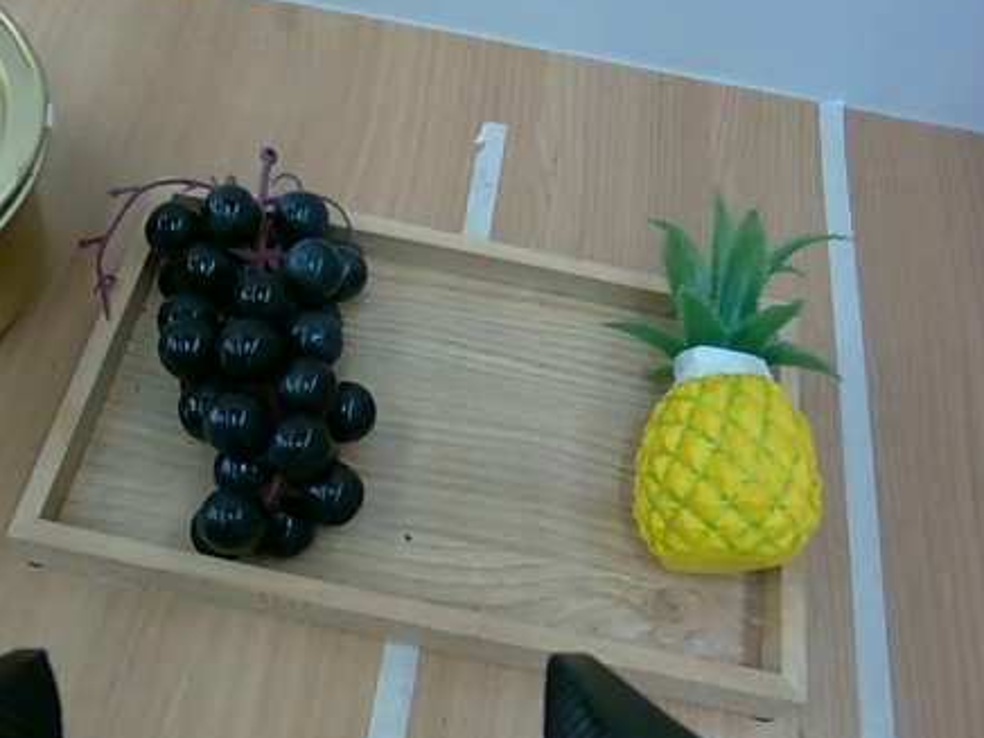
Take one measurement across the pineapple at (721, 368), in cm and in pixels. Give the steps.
Actual span ≈ 12.2 cm
Edges: (708, 573), (732, 217)
Span in the image = √((732 - 708)² + (573 - 217)²) = 357 px
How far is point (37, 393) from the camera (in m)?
0.330
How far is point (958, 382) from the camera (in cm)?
36.5
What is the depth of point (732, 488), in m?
0.262
